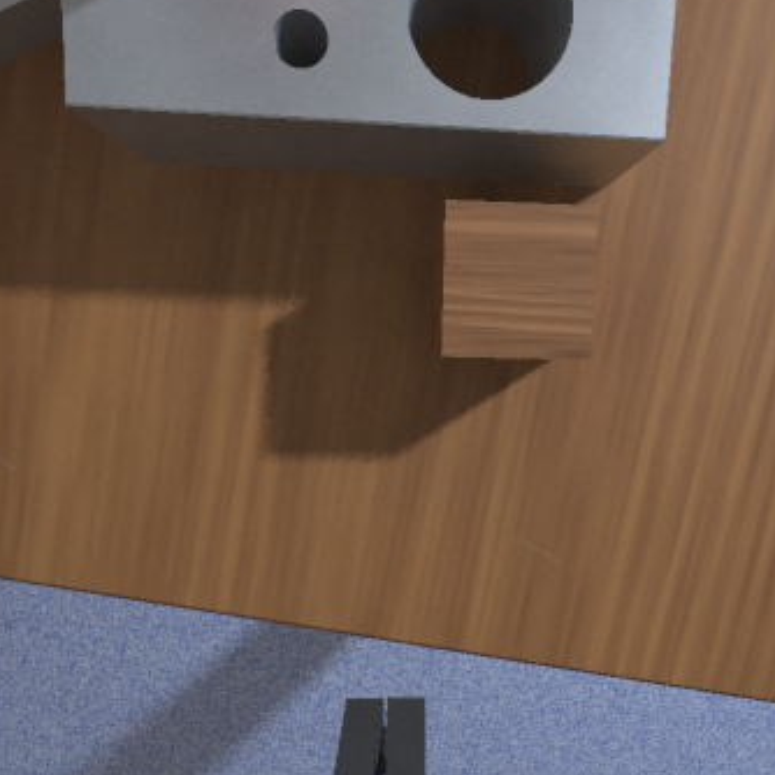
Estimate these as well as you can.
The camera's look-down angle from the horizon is 86 deg.
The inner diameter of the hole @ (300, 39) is 12 mm.
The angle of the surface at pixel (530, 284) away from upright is 90 deg.
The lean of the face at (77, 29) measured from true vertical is 90 deg.
